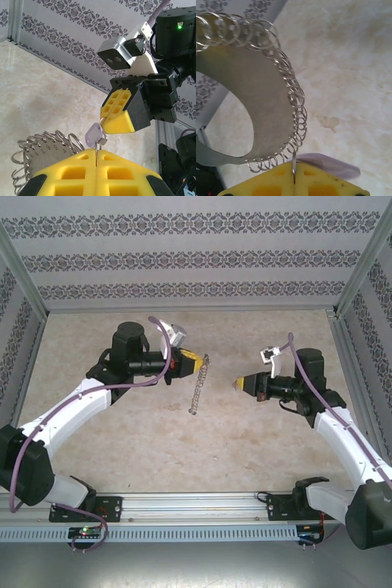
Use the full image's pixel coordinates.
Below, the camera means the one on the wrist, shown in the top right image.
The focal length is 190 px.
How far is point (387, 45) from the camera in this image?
357 mm

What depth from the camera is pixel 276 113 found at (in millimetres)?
181

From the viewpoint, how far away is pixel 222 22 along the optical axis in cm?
13.0

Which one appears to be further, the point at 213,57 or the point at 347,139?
the point at 347,139

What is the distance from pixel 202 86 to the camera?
2.478 feet

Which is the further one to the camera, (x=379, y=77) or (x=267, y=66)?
(x=379, y=77)

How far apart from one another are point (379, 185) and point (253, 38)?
0.249m

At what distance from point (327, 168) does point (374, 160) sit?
0.722ft

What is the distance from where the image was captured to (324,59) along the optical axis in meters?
0.461

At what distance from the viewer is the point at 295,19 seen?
0.664m

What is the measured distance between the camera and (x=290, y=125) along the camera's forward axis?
18.9 cm

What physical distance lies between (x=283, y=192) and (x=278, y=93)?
0.368ft

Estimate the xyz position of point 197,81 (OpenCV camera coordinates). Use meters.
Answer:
(-0.370, -0.062, 0.741)

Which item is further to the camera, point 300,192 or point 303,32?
point 303,32

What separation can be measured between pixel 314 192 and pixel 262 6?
33.15 inches

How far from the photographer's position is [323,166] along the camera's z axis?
9.1cm

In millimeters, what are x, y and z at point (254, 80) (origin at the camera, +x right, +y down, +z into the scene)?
(-33, -15, 161)
